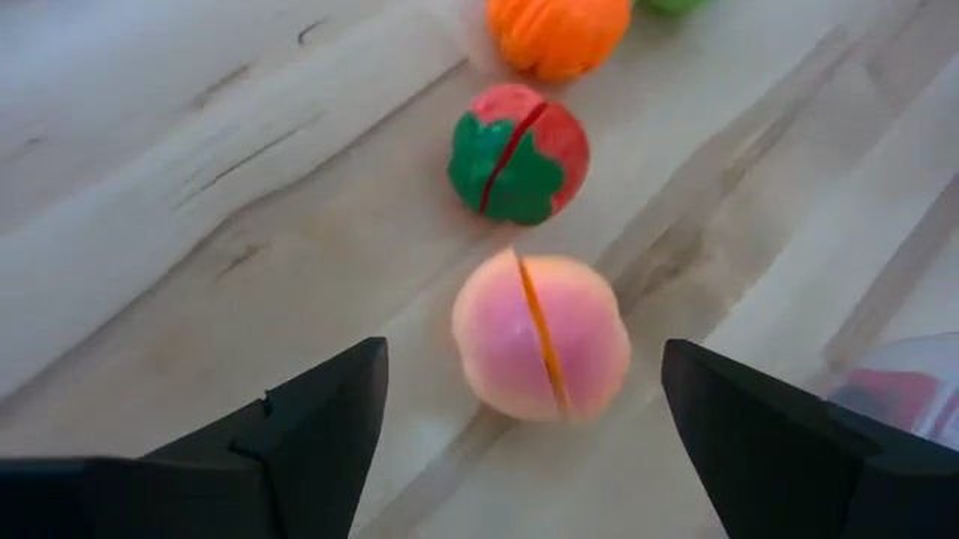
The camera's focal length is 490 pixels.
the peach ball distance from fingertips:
2 cm
